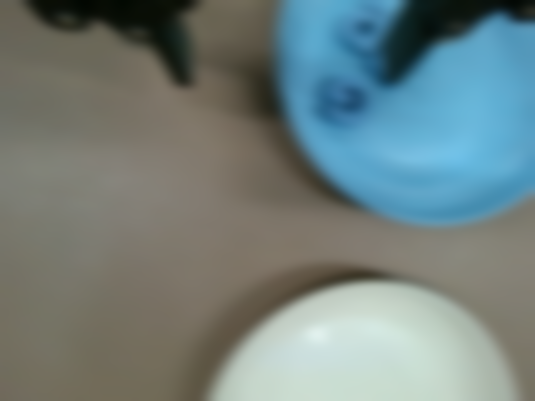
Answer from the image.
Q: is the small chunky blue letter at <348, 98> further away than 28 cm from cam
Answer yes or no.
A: No
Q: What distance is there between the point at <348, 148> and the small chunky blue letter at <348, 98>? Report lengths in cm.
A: Straight-line distance, the point at <348, 148> to the small chunky blue letter at <348, 98>: 3.1 cm.
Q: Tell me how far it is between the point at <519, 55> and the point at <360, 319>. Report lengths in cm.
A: Going straight from the point at <519, 55> to the point at <360, 319> covers 20.5 cm.
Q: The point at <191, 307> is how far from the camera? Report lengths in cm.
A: The camera sees the point at <191, 307> at a depth of 20.3 cm.
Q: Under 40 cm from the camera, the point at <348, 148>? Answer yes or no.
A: Yes
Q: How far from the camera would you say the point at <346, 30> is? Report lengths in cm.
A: The z-distance from the camera to the point at <346, 30> is 19.9 cm.
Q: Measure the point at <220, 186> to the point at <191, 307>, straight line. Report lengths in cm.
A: The real-world distance between the point at <220, 186> and the point at <191, 307> is approximately 7.8 cm.
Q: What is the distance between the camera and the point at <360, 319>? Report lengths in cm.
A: The camera sees the point at <360, 319> at a depth of 21.2 cm.
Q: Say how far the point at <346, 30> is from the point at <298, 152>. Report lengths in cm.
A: The actual distance between the point at <346, 30> and the point at <298, 152> is close to 8.0 cm.
